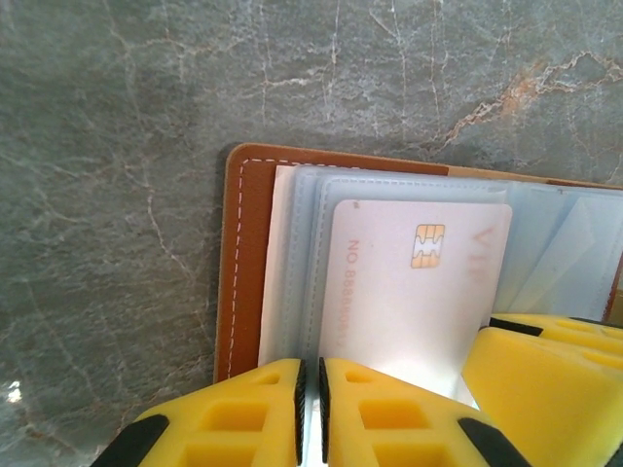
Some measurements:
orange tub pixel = orange tub not found
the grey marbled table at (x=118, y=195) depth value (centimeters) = 7.4
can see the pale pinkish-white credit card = 1
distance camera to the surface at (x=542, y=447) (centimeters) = 8.1
